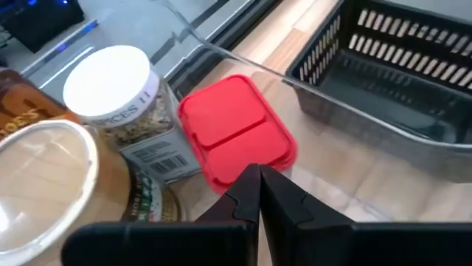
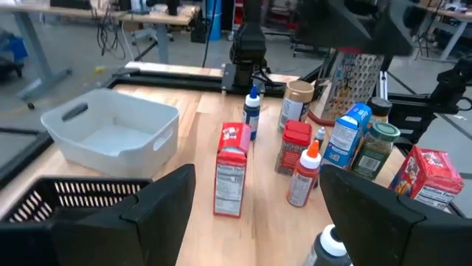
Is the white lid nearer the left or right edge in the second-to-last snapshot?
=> Left.
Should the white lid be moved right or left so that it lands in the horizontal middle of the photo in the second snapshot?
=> Left.
